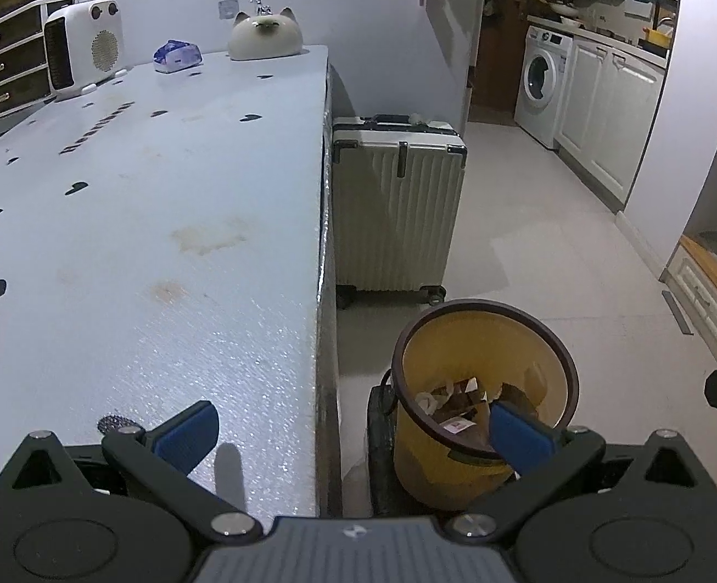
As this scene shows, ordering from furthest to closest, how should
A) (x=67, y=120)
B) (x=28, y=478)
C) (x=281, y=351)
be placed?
1. (x=67, y=120)
2. (x=281, y=351)
3. (x=28, y=478)

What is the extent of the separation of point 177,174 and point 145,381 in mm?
236

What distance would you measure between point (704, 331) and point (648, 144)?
885 millimetres

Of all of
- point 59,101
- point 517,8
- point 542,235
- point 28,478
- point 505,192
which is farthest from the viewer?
point 517,8

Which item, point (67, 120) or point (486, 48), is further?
point (486, 48)

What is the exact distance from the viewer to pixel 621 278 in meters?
1.463

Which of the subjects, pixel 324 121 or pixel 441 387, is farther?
pixel 441 387

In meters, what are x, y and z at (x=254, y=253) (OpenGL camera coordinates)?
(-0.065, 0.024, -0.250)

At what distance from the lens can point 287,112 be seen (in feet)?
1.549

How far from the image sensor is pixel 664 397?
102.2 cm

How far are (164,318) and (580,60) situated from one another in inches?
102.90

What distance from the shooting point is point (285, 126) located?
16.96 inches

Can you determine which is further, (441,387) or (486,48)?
(486,48)

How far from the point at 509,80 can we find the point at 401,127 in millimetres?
2427

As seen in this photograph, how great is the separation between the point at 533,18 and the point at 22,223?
10.579 feet

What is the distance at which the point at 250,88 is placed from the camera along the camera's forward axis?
583 millimetres

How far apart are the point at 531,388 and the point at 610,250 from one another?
1411mm

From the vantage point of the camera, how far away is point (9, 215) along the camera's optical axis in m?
0.303

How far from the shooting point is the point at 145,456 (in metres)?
0.077

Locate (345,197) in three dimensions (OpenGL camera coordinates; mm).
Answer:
(-34, 241, -1038)

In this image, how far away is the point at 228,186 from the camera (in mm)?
320

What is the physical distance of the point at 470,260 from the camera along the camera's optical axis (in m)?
1.477

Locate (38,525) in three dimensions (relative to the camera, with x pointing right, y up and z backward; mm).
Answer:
(-55, -39, -45)
